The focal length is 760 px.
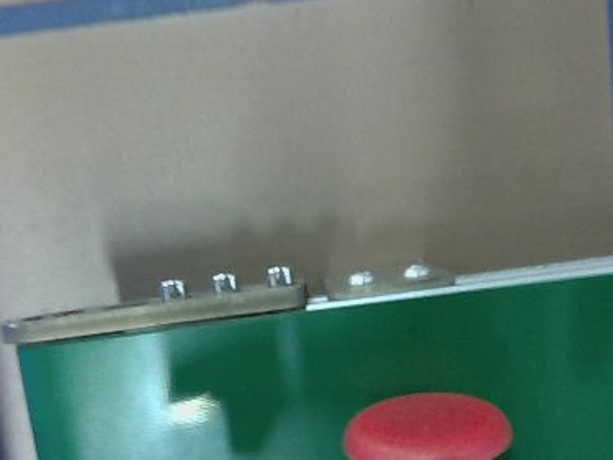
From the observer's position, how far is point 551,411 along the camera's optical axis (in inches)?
7.63

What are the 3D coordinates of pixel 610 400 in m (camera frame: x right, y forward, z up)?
(0.080, 0.193, -0.044)

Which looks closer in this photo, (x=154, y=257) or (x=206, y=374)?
(x=206, y=374)

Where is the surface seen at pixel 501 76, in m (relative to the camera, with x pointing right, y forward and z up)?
(0.065, 0.258, 0.051)

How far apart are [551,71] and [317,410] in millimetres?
142

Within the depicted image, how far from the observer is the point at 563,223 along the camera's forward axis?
25.8 centimetres

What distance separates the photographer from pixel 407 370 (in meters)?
0.195

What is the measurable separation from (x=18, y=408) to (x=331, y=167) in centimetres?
14.0

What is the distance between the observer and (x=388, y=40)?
25.9cm

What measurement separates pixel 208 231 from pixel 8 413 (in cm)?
9.7

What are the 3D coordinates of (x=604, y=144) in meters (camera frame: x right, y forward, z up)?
(0.101, 0.257, 0.029)

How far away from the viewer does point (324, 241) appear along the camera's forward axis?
0.262m

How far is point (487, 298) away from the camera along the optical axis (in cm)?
19.3

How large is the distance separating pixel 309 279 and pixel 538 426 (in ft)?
0.319

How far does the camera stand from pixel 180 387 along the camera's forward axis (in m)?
0.197

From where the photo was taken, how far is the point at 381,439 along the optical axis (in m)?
0.188

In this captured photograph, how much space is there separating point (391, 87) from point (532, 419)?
12.1 centimetres

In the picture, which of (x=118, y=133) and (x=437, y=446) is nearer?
(x=437, y=446)

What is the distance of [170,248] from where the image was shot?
0.866 feet

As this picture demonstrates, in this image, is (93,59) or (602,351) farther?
(93,59)

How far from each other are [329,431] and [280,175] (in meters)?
0.098
